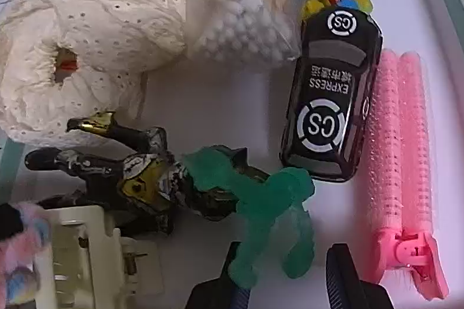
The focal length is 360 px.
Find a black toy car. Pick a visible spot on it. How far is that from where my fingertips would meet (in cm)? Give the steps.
Where the fingertips would meet: at (288, 258), depth ≈ 12.9 cm
Black toy car: at (341, 44), depth ≈ 13.2 cm
Forward = object depth - fingertip depth = 13.2 - 12.9 = 0.3 cm
Right of the fingertips ≈ 2.1 cm
Down from the fingertips ≈ -8.0 cm
Straight-line distance = sqrt(forward^2 + right^2 + down^2) = sqrt(0.3^2 + 2.1^2 + (-8.0)^2) = 8.3 cm
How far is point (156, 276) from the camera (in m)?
0.138
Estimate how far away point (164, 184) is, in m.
0.128
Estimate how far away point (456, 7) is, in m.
0.162
